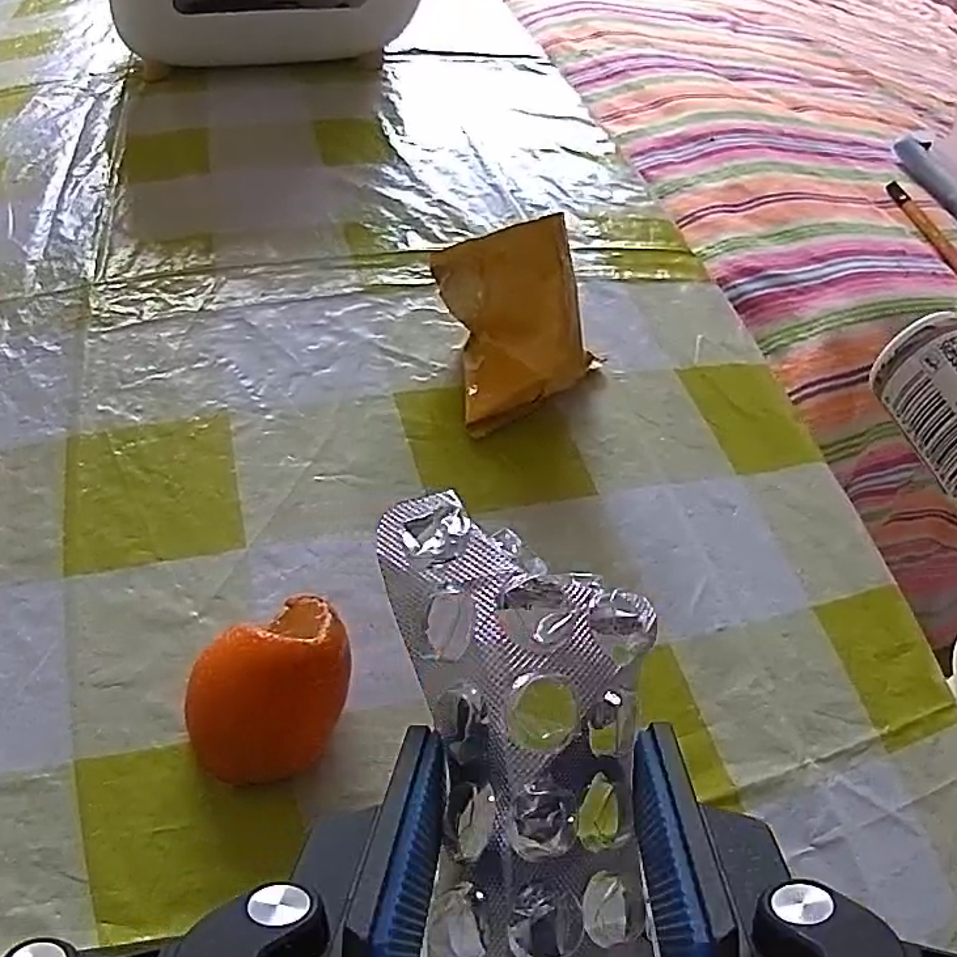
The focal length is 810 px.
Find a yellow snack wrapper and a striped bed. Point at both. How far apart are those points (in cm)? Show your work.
Yellow snack wrapper: pixel (517, 339), depth: about 26.6 cm
Striped bed: pixel (791, 139), depth: about 48.6 cm
Offset in the image plane: about 28.5 cm
Depth offset = 48.6 - 26.6 = 22.0 cm
Straight-line distance = sqrt(offset in the image plane^2 + depth offset^2) = sqrt(28.5^2 + 22.0^2) = 36.0 cm
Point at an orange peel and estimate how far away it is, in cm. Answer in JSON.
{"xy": [265, 701], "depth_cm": 17.4}
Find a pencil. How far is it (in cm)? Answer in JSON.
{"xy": [947, 253], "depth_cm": 43.7}
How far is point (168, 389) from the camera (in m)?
0.252
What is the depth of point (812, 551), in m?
0.272
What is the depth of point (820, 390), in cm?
36.8
